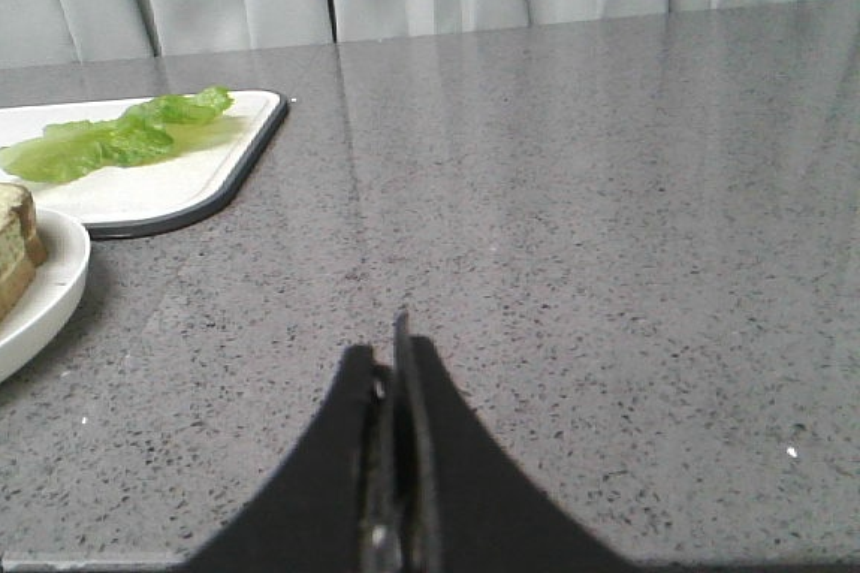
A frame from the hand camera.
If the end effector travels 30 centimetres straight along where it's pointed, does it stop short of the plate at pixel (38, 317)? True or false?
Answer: False
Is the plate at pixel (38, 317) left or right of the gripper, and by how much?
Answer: Left: 13.4 centimetres
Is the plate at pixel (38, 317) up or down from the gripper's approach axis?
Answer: Down
